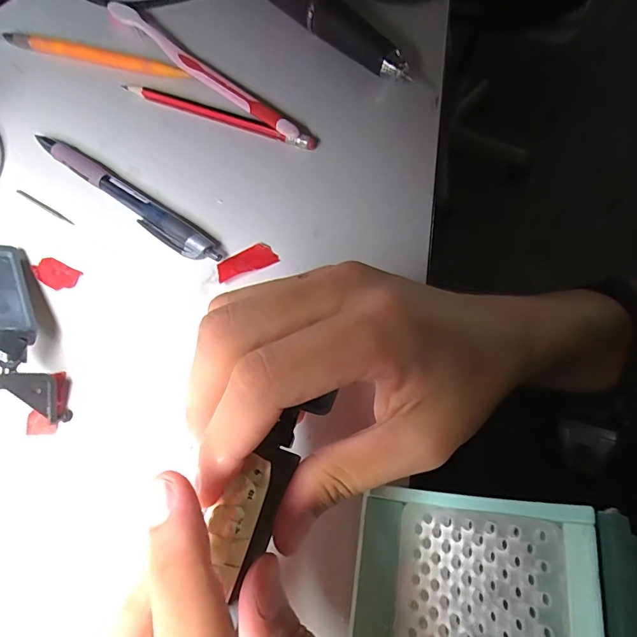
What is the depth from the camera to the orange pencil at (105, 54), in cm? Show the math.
Edges: (2, 35), (188, 76)
Real size across the line of sight: about 12.9 cm
Size in pixels = sqrt((188 - 2)^2 + (76 - 35)^2) = 190 px
Focal length: about 440 px
Distance from the camera = focal length * real size / size in pixels = 440 * 12.9 / 190 = 29.9 cm
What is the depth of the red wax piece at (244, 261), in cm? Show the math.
Edges: (217, 277), (277, 255)
Real size across the line of sight: about 3.5 cm
Size in pixels = sqrt((277 - 217)^2 + (277 - 255)^2) = 64 px
Distance from the camera = focal length * real size / size in pixels = 440 * 3.5 / 64 = 24.1 cm
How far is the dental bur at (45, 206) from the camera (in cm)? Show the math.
Edges: (16, 190), (74, 224)
Real size across the line of sight: about 3.9 cm
Size in pixels = sqrt((74 - 16)^2 + (224 - 190)^2) = 67 px
Distance from the camera = focal length * real size / size in pixels = 440 * 3.9 / 67 = 25.6 cm
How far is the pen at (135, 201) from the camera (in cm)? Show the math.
Edges: (35, 138), (222, 259)
Real size across the line of sight: about 12.7 cm
Size in pixels = sqrt((222 - 35)^2 + (259 - 138)^2) = 223 px
Distance from the camera = focal length * real size / size in pixels = 440 * 12.7 / 223 = 25.1 cm
